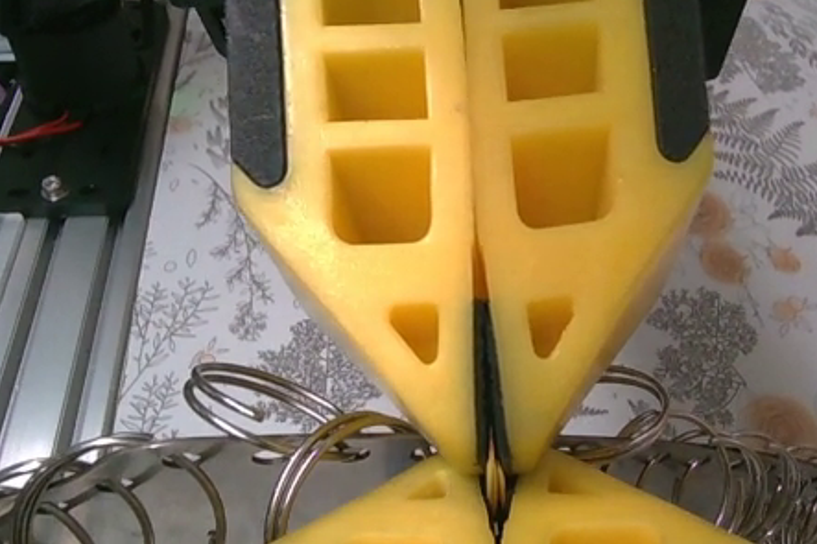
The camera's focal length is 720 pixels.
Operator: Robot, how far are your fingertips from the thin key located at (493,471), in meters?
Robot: 0.014
